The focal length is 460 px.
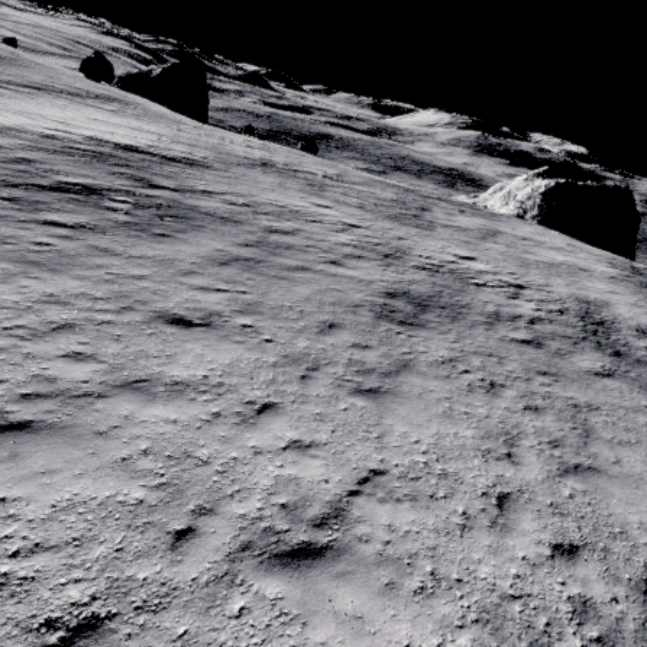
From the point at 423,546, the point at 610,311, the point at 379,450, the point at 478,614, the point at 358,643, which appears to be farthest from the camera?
the point at 610,311

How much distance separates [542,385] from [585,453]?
2.61 meters

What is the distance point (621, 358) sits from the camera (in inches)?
577

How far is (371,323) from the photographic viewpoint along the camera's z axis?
40.7 ft

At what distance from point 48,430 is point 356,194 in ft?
83.2

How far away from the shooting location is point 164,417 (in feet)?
23.9

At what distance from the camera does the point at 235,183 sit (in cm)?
2369

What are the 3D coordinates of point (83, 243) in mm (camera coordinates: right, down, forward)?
(-6280, -2124, 12476)

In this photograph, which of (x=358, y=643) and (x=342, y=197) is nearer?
(x=358, y=643)

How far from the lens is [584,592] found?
6050mm

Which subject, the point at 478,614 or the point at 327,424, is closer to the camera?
the point at 478,614

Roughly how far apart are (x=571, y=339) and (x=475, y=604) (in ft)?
39.1

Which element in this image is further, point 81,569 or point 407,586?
point 407,586

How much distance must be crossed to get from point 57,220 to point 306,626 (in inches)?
503

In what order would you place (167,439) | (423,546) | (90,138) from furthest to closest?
(90,138), (167,439), (423,546)

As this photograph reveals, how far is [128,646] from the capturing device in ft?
14.5

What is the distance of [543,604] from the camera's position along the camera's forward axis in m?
5.76

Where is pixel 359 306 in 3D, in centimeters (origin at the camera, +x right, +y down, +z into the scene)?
(108, -53, 1331)

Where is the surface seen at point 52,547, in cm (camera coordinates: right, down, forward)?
(-281, 234, 510)

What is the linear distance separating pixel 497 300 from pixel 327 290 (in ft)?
23.4

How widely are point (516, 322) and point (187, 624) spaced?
13599 mm

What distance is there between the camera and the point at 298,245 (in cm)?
1704

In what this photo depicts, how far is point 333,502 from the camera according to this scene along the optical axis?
6497 millimetres
